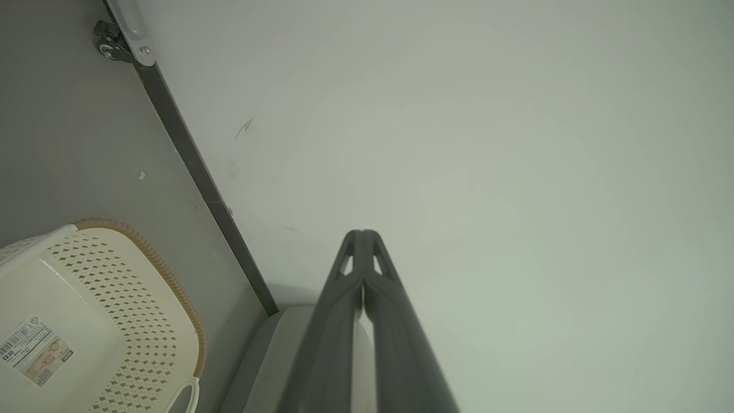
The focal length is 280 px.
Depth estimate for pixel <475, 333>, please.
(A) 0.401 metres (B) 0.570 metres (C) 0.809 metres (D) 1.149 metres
C
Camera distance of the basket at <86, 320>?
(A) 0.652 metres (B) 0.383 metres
B
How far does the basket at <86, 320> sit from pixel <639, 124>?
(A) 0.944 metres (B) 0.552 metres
A
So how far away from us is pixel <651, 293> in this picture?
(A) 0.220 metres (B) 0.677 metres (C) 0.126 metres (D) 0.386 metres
B
